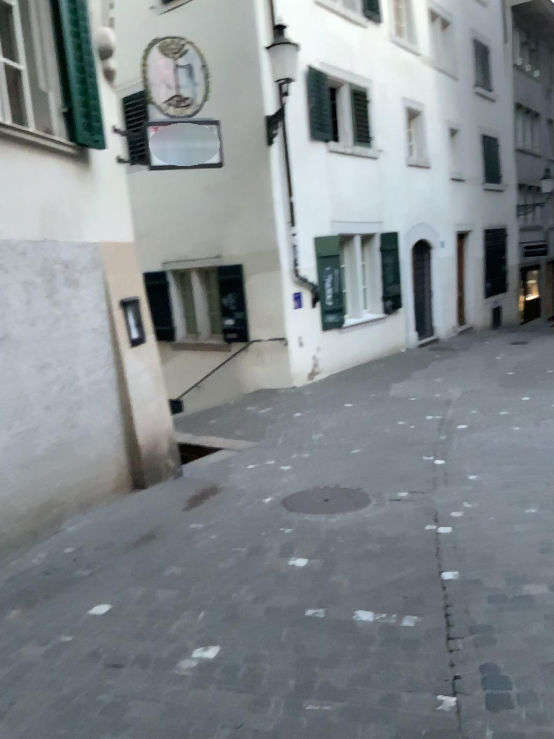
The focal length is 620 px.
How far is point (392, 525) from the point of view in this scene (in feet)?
13.8

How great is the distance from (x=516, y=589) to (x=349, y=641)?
1001 millimetres

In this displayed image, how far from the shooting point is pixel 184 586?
3.34m

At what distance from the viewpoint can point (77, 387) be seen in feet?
15.9

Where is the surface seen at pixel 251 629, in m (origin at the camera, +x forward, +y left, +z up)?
(2.82, 0.11, -1.22)

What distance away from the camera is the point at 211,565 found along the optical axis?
3.61 meters

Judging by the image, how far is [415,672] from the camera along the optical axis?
2.44 meters

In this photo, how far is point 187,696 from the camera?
232cm

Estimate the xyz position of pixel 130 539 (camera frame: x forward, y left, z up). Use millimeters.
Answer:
(4109, 965, -1180)

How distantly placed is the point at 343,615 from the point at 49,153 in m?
3.74

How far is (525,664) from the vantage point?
8.09ft

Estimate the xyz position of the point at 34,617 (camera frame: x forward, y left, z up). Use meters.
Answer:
(3.01, 1.17, -1.24)

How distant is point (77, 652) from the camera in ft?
8.75

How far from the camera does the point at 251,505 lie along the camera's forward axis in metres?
4.79

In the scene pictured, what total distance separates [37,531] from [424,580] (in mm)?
2555

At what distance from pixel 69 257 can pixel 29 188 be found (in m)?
0.67
